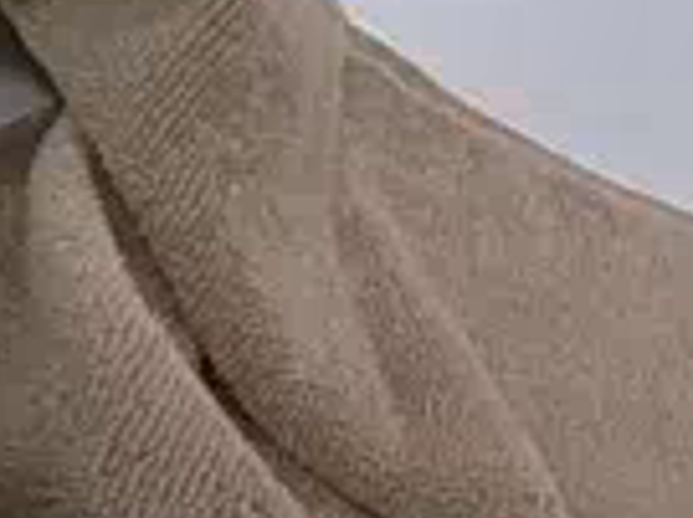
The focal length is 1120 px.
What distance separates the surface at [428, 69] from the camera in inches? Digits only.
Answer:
15.1
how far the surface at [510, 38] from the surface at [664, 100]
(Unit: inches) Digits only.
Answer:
3.0
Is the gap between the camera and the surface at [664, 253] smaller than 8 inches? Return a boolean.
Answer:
False
